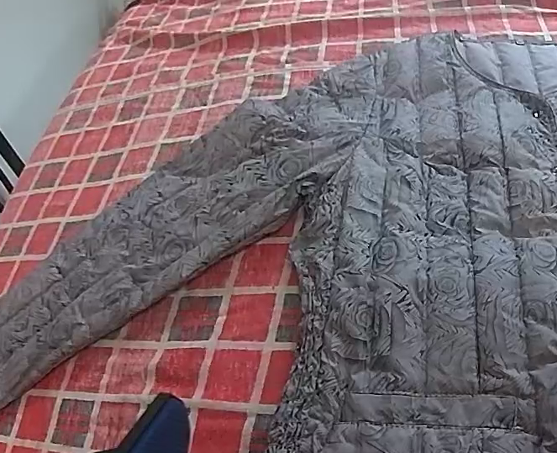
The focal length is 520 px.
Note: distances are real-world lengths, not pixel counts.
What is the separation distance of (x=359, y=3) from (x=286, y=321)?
1.646ft

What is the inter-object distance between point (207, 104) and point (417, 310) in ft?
1.26

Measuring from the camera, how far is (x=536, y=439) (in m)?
0.28

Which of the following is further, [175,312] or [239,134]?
[239,134]

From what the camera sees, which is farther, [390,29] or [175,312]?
[390,29]

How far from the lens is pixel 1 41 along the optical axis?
122.8cm

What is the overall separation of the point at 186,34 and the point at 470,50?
0.41 metres

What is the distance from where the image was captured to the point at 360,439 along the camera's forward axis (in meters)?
0.31

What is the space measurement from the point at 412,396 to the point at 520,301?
0.345ft

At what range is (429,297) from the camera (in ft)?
1.19

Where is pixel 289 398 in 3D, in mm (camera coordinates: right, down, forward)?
(5, 120, 349)

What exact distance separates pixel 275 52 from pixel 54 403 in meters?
0.49

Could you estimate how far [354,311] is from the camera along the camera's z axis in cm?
37.0

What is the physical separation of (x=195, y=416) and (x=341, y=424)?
0.12 metres

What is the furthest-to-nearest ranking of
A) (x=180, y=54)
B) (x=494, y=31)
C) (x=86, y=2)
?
(x=86, y=2), (x=180, y=54), (x=494, y=31)

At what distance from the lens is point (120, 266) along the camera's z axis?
47.7 centimetres

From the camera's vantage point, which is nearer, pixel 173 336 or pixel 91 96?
pixel 173 336

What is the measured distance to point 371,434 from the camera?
312 millimetres

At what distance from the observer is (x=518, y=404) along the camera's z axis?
0.977ft

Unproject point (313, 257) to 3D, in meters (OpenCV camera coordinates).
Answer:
(0.028, 0.025, 0.415)

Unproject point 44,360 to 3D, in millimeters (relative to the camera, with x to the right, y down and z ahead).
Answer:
(-222, 118, 434)

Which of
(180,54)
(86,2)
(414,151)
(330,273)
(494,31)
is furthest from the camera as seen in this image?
(86,2)

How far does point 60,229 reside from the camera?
1.846 ft
